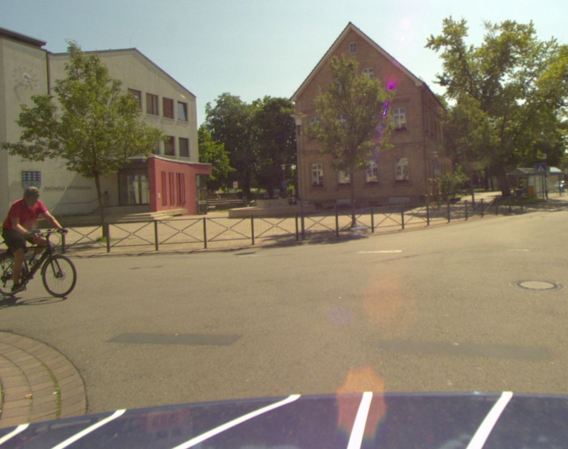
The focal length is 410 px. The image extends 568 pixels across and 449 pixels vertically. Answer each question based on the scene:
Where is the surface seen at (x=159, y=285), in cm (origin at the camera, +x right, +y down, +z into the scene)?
(-231, 117, 906)

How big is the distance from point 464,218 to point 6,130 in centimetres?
2646

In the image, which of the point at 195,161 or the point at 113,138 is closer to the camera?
the point at 113,138

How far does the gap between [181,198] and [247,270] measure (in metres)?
26.6

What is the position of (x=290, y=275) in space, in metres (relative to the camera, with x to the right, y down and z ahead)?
(0.24, 1.02, 8.72)

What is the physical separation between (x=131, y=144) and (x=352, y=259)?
36.2 feet

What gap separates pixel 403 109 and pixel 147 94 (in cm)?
2158

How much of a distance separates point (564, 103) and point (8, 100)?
127 ft

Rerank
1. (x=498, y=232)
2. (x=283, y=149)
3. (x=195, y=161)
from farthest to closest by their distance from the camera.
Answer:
(x=283, y=149) > (x=195, y=161) > (x=498, y=232)

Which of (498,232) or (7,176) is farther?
(7,176)

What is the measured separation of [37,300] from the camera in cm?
799

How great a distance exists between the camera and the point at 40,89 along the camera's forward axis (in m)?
28.7

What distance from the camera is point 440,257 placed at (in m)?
9.26

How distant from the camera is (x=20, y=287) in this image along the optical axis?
8024 mm

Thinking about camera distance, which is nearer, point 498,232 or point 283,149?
point 498,232

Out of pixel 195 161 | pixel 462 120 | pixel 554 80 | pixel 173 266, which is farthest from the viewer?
pixel 195 161

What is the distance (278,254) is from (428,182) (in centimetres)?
2333

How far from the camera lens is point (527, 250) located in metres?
9.40

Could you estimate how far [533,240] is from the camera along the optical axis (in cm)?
1117

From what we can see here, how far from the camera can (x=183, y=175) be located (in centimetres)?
3563

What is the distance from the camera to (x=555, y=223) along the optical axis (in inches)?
592

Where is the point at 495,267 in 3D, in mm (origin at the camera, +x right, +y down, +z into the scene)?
(4163, 862, 7484)

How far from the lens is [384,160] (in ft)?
107
